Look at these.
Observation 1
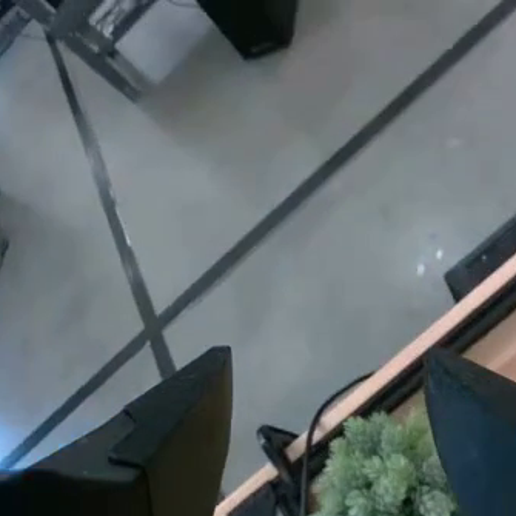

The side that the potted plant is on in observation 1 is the right.
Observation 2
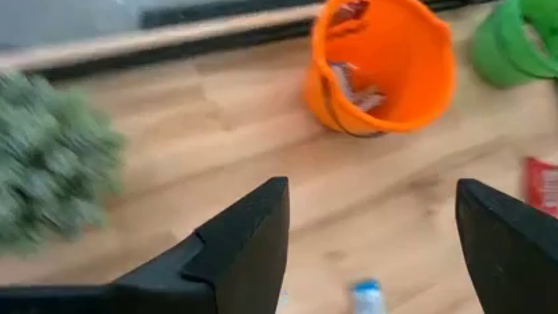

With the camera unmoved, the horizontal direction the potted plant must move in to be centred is right.
